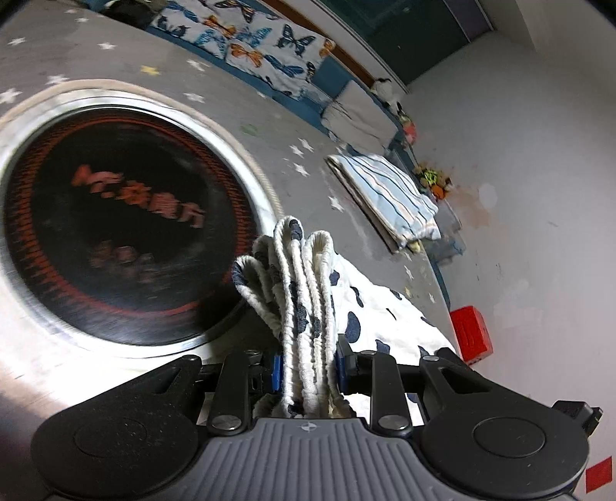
Q: Next: depth of point column 417, row 178 minus depth of the round black disc located at column 116, row 219. I need it in meters. Format: JSON
A: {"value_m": 1.83}
Q: Next: depth of point column 480, row 86 minus depth of point column 319, row 384. I need it in meters. Format: JSON
A: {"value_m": 1.73}
Q: Next: depth of point column 402, row 83 minus depth of point column 510, row 245. I need it in meters. Format: JSON
A: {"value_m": 0.90}
Q: Say the depth of point column 382, row 151. I need it in meters. Format: JSON
A: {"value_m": 2.03}
Q: Say how far point column 319, row 384 is from the round black disc located at column 116, row 219. I need it in meters. Format: JSON
A: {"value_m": 0.17}
Q: Please tell me the depth of point column 486, row 105 as seen from the camera. I need it in meters. Format: JSON
A: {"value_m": 1.80}
